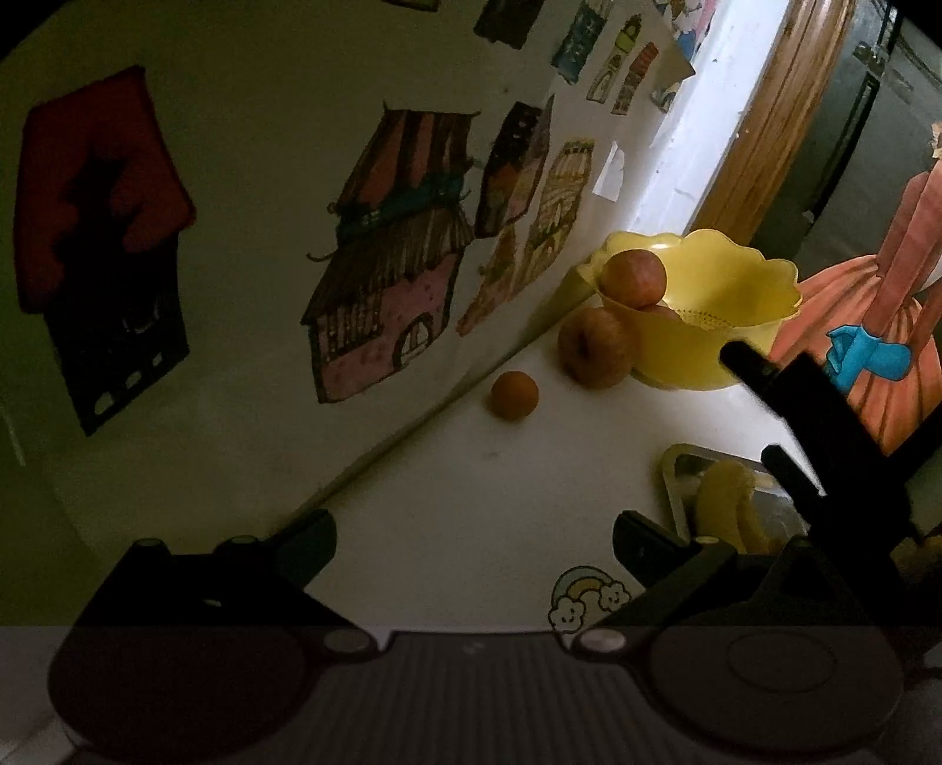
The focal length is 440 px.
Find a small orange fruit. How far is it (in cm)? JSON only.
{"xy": [514, 394], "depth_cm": 29.4}
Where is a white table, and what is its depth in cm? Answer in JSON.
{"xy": [471, 501], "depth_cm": 24.9}
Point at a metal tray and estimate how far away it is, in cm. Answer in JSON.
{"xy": [676, 477], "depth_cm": 31.3}
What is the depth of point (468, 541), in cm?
23.0
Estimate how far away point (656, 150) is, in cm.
39.0
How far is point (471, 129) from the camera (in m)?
0.129
